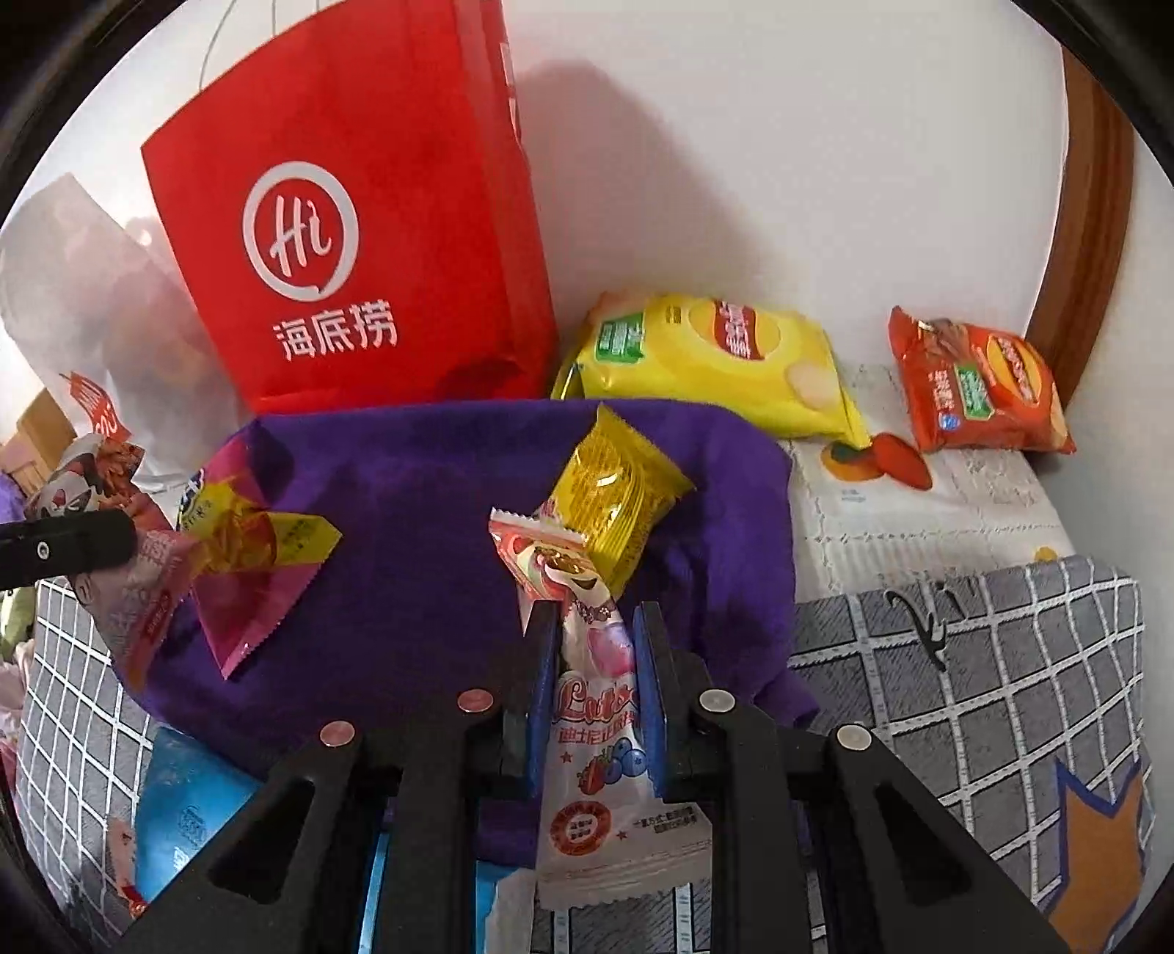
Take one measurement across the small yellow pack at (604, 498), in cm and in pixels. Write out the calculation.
True size ≈ 4.2 cm
Edges: (563, 470), (651, 530)
Size in pixels = √((651 - 563)² + (530 - 470)²) = 107 px
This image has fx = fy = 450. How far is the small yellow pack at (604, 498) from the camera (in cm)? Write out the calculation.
Depth = focal length × true size / size in pixels = 450 × 4.2 / 107 = 17.7 cm
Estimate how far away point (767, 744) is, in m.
0.065
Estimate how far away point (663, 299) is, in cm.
28.2
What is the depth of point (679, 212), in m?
0.263
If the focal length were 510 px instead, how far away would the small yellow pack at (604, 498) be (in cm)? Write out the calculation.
Depth = focal length × true size / size in pixels = 510 × 4.2 / 107 = 20.0 cm
